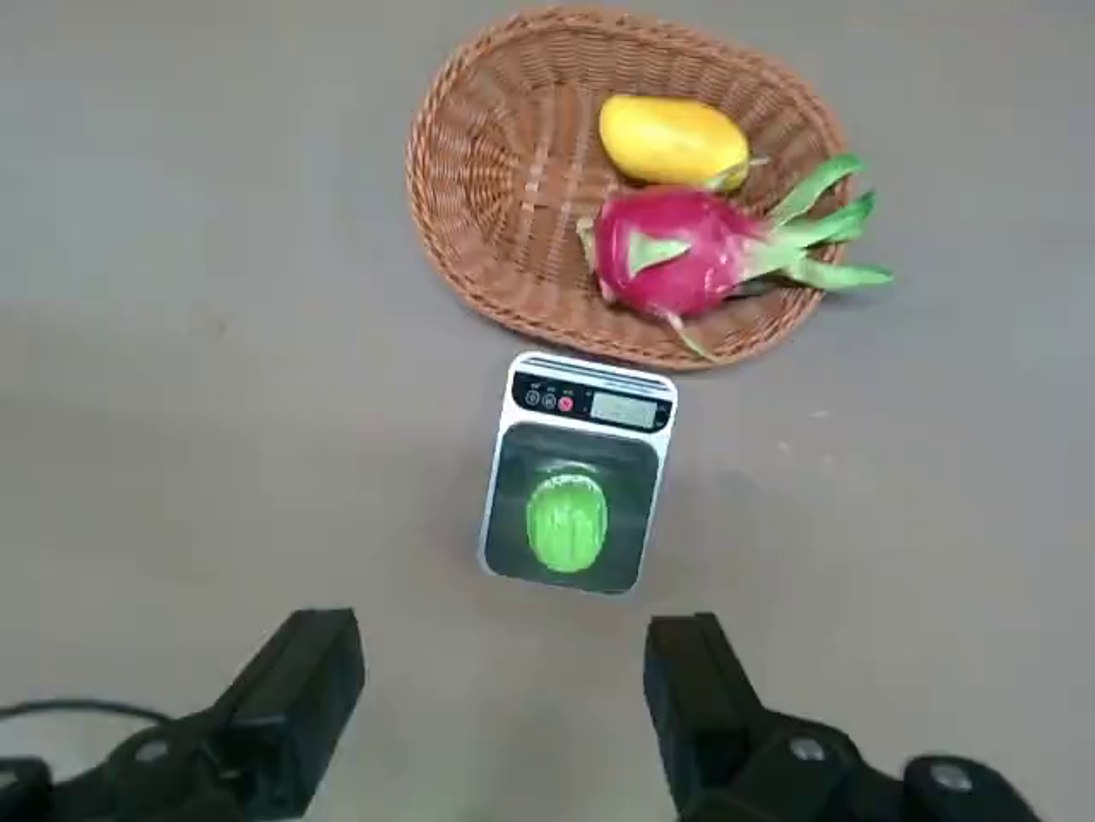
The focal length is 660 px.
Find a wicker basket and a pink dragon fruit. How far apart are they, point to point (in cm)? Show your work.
Wicker basket: at (507, 163), depth ≈ 56.1 cm
Pink dragon fruit: at (671, 249), depth ≈ 44.6 cm
Offset across the image ≈ 15.7 cm
Depth offset = 56.1 - 44.6 = 11.5 cm
Distance = √(offset across the image² + depth offset²) = √(15.7² + 11.5²) = 19.5 cm
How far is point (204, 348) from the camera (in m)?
0.60
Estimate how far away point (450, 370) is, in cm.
59.6
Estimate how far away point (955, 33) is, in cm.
54.0
